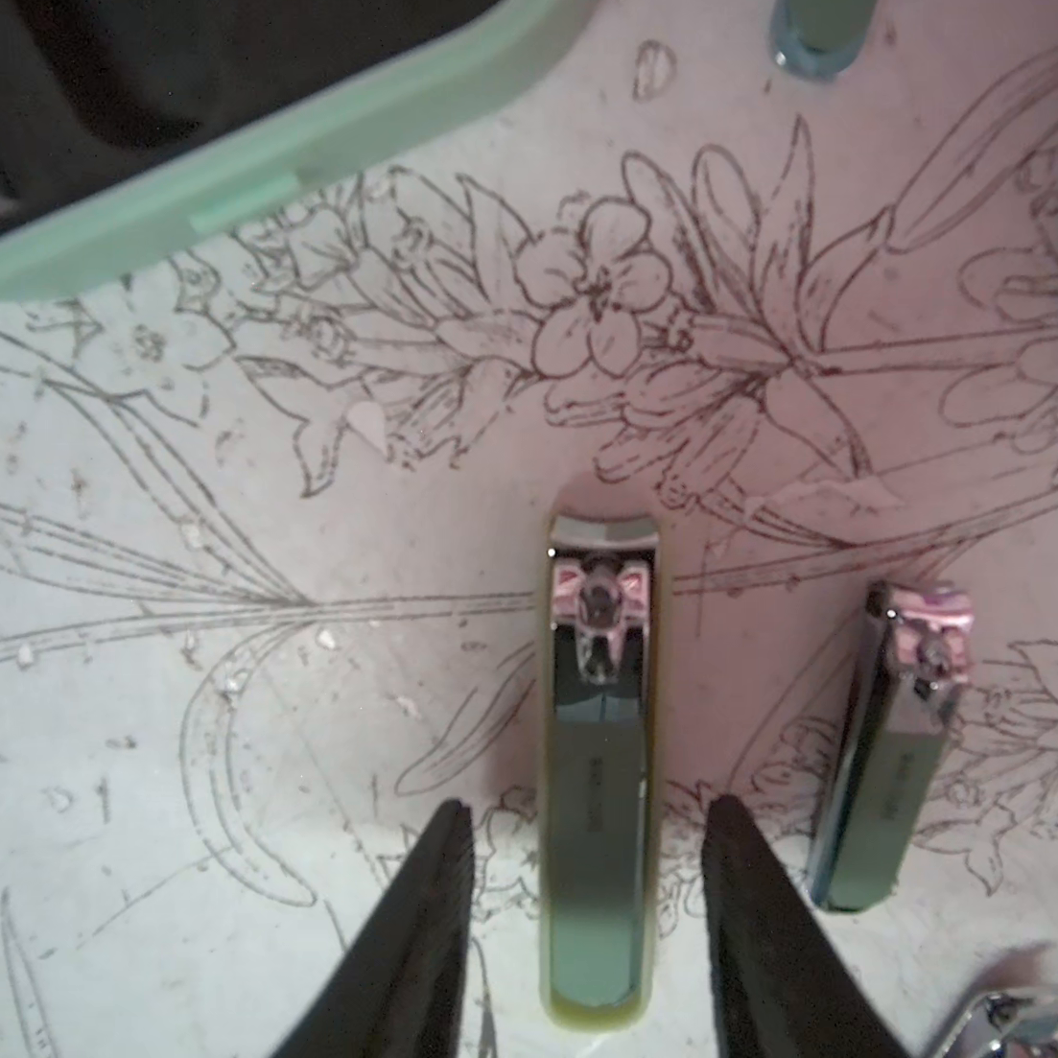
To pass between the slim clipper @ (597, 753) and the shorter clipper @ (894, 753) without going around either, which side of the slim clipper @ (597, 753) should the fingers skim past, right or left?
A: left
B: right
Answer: B
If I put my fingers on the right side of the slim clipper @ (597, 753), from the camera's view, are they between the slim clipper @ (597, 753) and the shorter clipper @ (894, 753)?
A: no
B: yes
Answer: B
